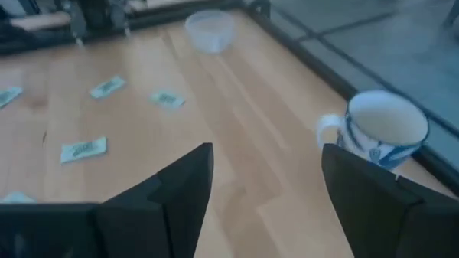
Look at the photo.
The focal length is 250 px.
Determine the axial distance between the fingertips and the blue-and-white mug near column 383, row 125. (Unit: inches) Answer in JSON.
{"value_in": 8}
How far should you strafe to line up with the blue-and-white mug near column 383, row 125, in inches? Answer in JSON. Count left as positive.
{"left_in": -6}
